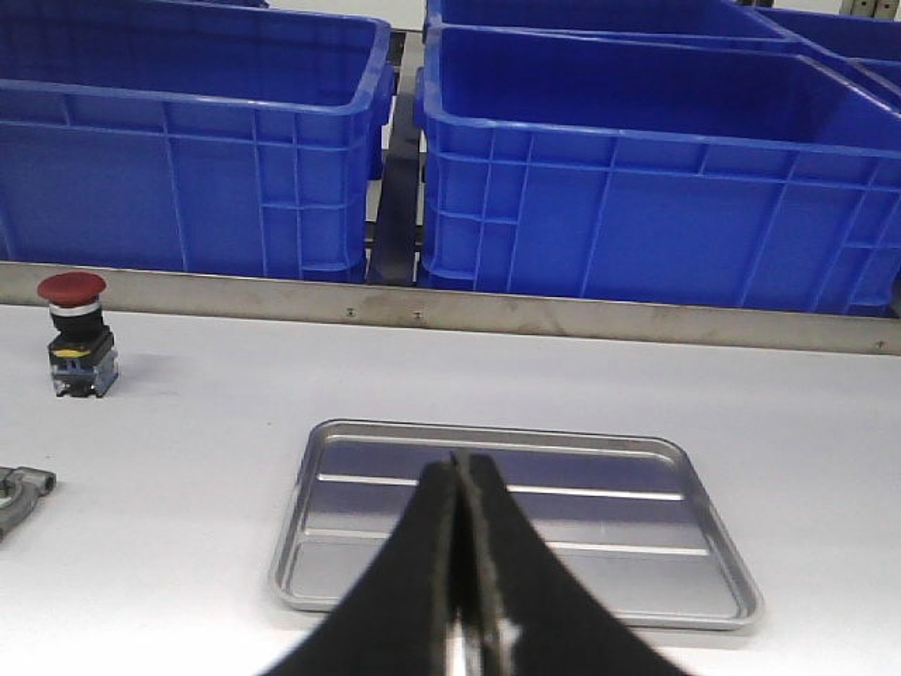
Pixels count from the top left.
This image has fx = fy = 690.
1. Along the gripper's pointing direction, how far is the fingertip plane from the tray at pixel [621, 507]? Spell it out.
Twenty-four centimetres
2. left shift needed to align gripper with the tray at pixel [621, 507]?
No
